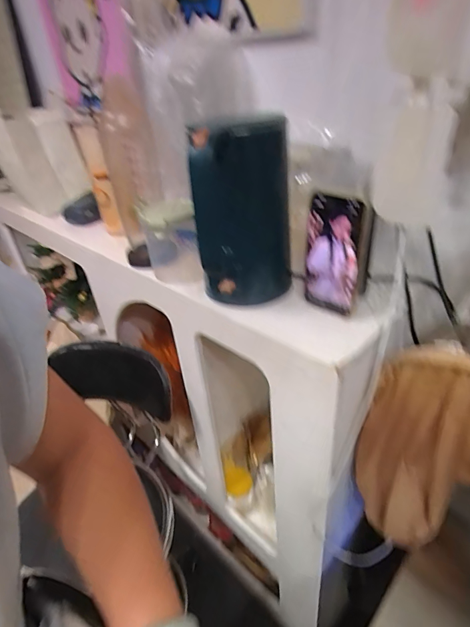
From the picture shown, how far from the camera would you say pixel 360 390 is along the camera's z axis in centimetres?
50.2

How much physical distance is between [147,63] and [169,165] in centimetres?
16.4

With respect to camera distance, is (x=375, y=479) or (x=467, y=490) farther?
(x=467, y=490)

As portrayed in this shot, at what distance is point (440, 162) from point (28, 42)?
4.160ft

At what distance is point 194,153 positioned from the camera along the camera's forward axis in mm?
415

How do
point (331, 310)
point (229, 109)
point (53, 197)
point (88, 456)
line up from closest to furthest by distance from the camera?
point (88, 456), point (331, 310), point (229, 109), point (53, 197)

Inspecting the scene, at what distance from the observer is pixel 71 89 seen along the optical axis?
3.495 feet

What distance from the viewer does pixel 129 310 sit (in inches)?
40.77

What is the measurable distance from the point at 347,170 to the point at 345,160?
0.65 inches

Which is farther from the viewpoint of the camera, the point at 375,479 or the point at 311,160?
the point at 311,160

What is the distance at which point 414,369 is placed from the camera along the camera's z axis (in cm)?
46.0

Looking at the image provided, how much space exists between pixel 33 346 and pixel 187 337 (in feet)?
1.35

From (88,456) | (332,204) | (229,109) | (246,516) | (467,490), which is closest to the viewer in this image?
(88,456)

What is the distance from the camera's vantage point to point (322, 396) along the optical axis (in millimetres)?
471

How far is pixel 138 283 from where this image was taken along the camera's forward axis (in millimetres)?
720

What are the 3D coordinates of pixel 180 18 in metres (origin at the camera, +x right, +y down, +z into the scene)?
(-0.097, -0.524, 0.672)

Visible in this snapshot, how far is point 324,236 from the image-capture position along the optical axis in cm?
48.2

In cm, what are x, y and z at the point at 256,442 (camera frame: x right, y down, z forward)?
(5.2, 31.2, 91.2)

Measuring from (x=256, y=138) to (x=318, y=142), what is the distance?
0.648 feet

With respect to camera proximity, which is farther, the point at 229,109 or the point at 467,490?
the point at 229,109

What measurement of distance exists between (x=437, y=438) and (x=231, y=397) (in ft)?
1.68

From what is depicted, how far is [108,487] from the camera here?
30.0 cm

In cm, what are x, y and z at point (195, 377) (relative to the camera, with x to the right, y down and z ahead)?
(-7.5, 12.1, 71.5)
